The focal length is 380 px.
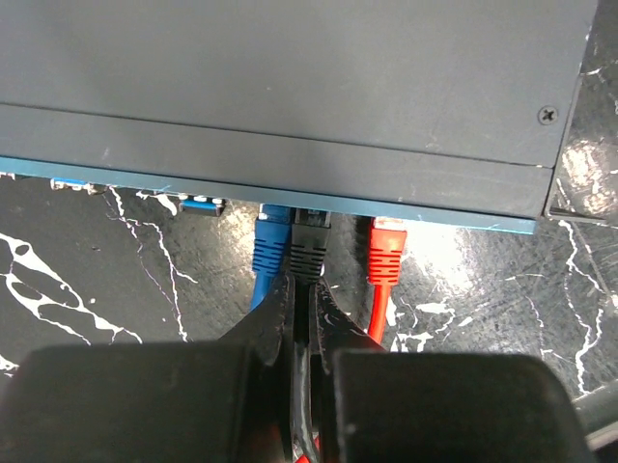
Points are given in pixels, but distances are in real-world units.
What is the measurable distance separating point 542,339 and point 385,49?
14.5 cm

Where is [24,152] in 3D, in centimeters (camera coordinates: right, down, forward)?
(-8.7, -2.5, 11.3)

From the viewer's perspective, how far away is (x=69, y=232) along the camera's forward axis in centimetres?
16.4

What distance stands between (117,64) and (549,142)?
0.12m

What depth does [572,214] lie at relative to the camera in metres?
0.15

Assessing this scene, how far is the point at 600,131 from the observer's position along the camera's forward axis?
5.82 inches

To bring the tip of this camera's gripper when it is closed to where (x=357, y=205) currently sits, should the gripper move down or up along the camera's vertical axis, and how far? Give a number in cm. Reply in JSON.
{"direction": "up", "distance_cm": 2.8}

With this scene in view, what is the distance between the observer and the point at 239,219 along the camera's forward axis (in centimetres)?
16.0

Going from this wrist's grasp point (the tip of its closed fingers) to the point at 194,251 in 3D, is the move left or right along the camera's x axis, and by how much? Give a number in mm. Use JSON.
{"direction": "left", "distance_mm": 49}

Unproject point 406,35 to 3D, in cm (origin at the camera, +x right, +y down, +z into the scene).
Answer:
(2.6, -5.4, 10.1)

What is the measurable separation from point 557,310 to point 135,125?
182mm

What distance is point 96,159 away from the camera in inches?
4.43

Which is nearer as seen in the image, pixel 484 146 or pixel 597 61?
pixel 484 146

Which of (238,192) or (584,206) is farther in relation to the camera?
(584,206)

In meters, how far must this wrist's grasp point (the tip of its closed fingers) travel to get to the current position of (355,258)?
0.03

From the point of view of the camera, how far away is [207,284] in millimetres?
167

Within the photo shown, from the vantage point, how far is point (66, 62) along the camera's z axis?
10.6 centimetres

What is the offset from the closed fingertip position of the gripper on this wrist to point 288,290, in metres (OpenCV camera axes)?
(-0.005, -0.001, -0.028)

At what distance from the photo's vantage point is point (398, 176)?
10.9 cm

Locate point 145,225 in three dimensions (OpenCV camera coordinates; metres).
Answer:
(-0.071, -0.004, 0.162)

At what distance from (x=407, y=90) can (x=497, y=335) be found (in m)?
0.12

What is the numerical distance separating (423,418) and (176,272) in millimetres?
147

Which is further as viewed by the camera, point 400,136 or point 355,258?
point 355,258

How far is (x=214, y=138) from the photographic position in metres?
0.11

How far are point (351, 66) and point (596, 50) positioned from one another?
0.11 m
